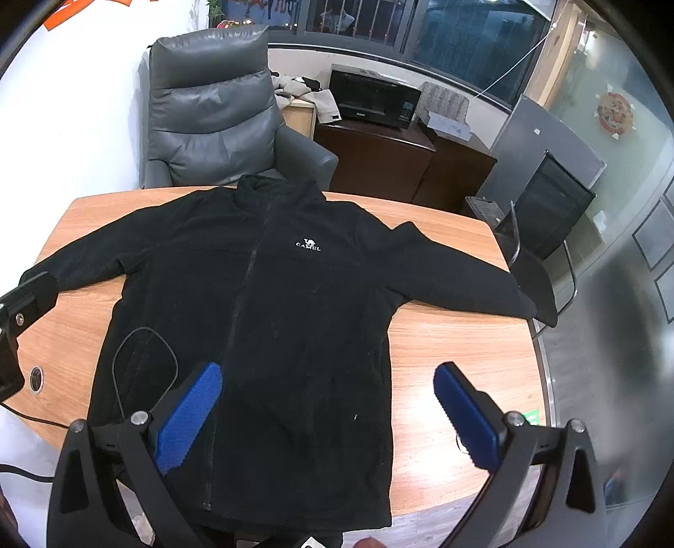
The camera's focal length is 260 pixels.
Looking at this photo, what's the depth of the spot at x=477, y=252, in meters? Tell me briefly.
The depth of the spot at x=477, y=252 is 0.607 m.
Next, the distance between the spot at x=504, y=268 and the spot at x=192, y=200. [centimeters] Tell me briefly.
The straight-line distance between the spot at x=504, y=268 and the spot at x=192, y=200 is 81.4 cm.
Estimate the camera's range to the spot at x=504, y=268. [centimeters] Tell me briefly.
The spot at x=504, y=268 sits 59.9 cm from the camera.
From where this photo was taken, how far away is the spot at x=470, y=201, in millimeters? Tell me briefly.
The z-distance from the camera to the spot at x=470, y=201 is 1493 mm.
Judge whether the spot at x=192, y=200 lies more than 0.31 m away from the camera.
yes
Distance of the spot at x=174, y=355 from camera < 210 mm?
no
